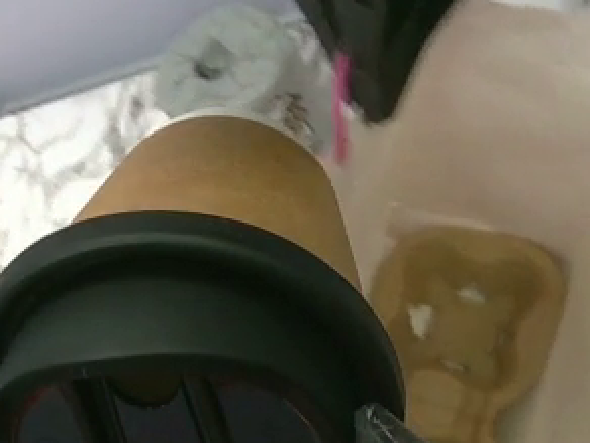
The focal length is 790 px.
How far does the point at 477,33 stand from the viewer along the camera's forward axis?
0.329m

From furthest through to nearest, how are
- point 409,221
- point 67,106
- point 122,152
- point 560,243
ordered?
point 67,106
point 122,152
point 409,221
point 560,243

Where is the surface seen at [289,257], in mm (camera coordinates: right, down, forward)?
(-1, 6, 138)

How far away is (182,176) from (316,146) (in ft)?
1.517

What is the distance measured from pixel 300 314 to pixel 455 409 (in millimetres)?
369

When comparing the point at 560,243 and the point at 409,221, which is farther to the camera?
the point at 409,221

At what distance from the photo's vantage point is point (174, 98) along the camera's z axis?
580 mm

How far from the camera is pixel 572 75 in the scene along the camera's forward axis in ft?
1.079

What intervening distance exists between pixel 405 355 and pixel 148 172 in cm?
36.9

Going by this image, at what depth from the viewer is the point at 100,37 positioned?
2.632 feet

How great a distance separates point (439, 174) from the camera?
452 mm

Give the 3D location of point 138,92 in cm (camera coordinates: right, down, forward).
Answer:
(-15.0, -12.2, 76.0)

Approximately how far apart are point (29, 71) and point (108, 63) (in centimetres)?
8.8

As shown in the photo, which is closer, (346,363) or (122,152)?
(346,363)

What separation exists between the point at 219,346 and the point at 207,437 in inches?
0.84

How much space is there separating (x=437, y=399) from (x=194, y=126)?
1.084 ft

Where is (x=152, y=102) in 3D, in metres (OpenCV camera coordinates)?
(-0.134, -0.110, 0.747)

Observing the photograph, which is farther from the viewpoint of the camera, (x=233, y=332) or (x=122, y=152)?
(x=122, y=152)

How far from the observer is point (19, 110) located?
822 mm

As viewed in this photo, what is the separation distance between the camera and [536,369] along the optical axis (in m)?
0.477

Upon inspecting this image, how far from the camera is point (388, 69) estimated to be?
0.269 m

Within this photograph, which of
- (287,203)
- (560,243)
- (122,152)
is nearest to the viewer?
(287,203)

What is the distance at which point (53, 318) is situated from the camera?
0.135 meters
